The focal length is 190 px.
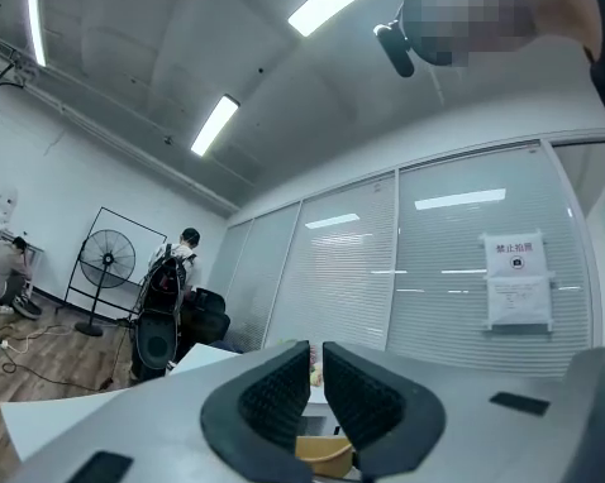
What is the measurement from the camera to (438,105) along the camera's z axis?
1.452 m

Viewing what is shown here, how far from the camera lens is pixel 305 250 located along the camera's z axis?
2036 millimetres

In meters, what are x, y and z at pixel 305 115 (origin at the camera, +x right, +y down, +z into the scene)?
(0.028, -2.011, 2.736)

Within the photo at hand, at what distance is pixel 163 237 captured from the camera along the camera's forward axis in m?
3.470

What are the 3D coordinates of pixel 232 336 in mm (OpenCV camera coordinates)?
(-1015, 1357, 2489)

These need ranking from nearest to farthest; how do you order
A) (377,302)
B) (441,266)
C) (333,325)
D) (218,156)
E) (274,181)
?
(441,266), (377,302), (333,325), (274,181), (218,156)

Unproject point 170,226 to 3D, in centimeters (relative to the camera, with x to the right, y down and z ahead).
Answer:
(-280.3, -31.5, 364.4)

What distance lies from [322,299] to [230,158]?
381.4 centimetres

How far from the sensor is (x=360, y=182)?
182.9cm

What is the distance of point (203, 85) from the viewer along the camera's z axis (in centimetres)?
256.4

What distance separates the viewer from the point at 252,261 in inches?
111.51

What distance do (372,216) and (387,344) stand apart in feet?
3.325

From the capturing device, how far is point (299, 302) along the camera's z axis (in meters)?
1.809

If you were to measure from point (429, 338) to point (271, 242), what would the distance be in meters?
2.155

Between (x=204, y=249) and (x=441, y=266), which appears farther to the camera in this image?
(x=204, y=249)

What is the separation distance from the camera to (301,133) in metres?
3.065

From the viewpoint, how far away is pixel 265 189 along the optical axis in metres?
3.547

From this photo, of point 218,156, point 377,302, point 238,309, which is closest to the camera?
point 377,302

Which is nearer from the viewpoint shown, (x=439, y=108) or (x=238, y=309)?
(x=439, y=108)

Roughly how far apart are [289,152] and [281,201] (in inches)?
52.74

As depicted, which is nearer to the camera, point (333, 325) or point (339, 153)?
point (333, 325)

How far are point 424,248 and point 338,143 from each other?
190.9cm

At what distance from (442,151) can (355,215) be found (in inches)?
37.78
